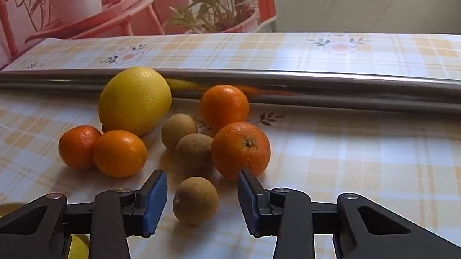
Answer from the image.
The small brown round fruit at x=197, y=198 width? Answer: around 2.6 centimetres
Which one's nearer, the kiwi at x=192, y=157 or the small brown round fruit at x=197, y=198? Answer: the small brown round fruit
